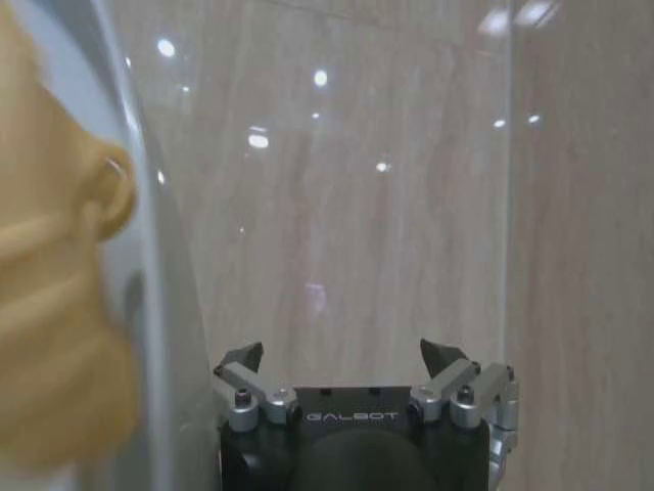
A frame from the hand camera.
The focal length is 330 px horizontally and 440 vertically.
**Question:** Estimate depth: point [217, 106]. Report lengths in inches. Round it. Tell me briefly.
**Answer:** Point [217, 106] sits 20 inches from the camera.

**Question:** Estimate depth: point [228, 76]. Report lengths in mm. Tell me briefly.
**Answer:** The camera sees point [228, 76] at a depth of 516 millimeters.

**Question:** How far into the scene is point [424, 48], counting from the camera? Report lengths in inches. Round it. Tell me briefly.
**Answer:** The depth of point [424, 48] is 22 inches.

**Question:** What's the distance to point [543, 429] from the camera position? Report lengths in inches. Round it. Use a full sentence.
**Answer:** From the viewpoint of this photo, point [543, 429] is 17 inches away.

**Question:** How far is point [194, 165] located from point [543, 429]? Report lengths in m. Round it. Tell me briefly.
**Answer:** Point [194, 165] and point [543, 429] sit about 0.56 meters from each other.

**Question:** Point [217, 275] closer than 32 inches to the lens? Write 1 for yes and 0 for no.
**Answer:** 1

